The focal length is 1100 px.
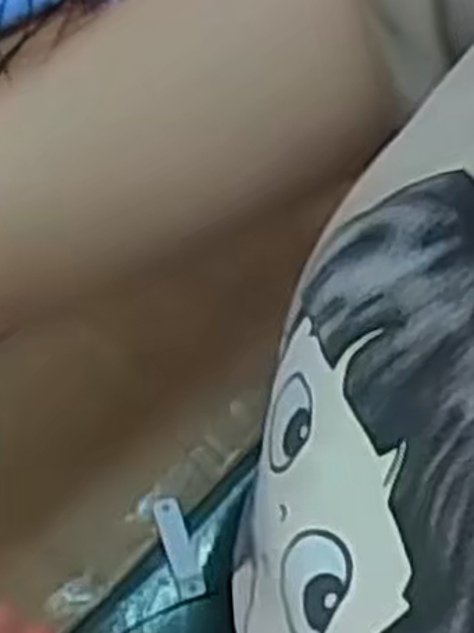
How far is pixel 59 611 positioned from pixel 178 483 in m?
0.065

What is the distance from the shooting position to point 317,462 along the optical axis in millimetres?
257

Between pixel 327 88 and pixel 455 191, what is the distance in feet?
0.398

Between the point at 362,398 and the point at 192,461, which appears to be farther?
the point at 192,461

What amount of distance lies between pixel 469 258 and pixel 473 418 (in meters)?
0.033

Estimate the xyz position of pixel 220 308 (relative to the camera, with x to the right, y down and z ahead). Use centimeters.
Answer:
(-0.7, -0.3, 45.3)

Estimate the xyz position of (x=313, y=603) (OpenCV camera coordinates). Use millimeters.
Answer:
(16, 62, 237)

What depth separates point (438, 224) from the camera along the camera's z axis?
237 millimetres

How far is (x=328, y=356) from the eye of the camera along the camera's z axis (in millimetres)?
262

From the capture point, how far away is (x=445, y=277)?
232 millimetres

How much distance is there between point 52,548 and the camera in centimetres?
40.3

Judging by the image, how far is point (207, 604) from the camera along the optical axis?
0.399 m

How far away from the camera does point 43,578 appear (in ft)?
1.306

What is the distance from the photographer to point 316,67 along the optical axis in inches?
13.48

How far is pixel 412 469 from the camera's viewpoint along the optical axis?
23.5cm

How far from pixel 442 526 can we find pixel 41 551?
0.712ft

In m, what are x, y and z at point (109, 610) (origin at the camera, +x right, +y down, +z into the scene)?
(-0.046, 0.105, 0.393)

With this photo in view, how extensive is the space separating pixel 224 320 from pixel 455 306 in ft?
0.759
